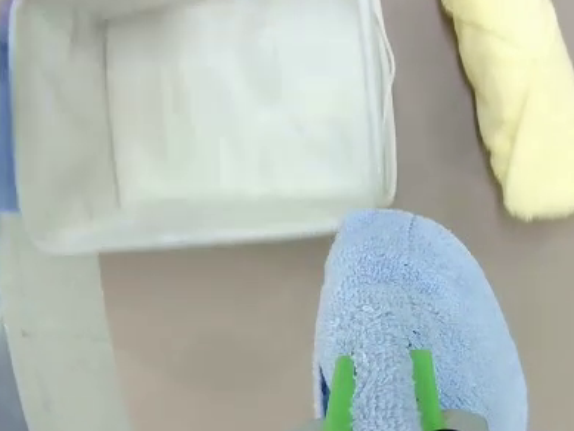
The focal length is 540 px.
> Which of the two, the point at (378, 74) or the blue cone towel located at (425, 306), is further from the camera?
the point at (378, 74)
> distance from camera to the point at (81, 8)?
0.446 m
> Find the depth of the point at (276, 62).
0.467 m
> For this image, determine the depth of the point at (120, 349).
0.540 m
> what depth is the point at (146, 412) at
0.541 m
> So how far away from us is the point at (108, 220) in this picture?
0.454 m
